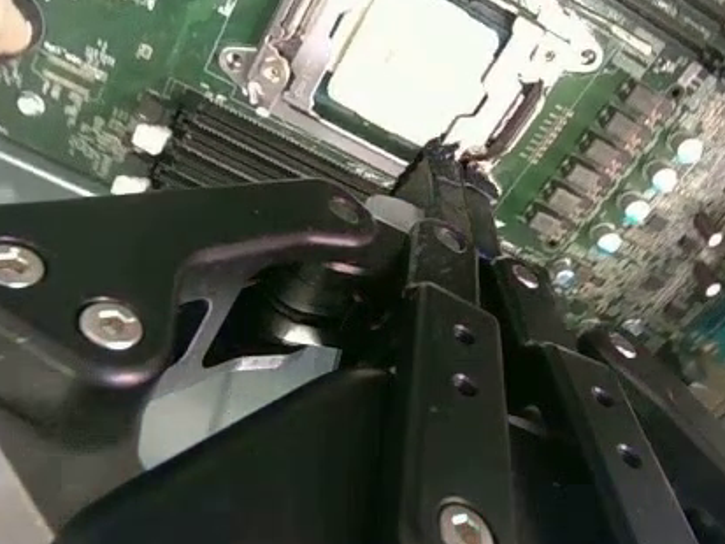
What depth would a depth sensor at the camera report for the point at (32, 406)?
6.9 centimeters

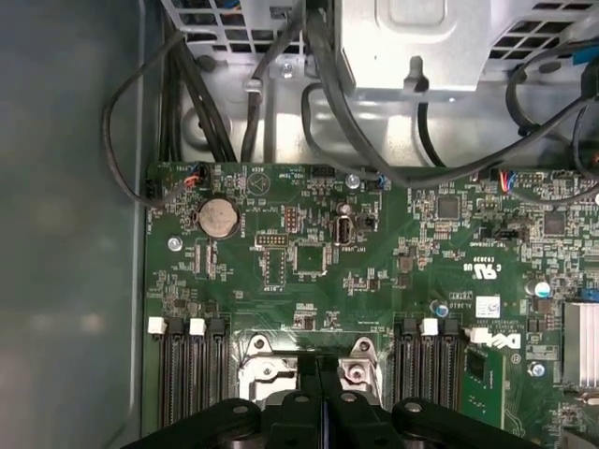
What depth would a depth sensor at the camera report for the point at (70, 362)?
13.9 centimeters

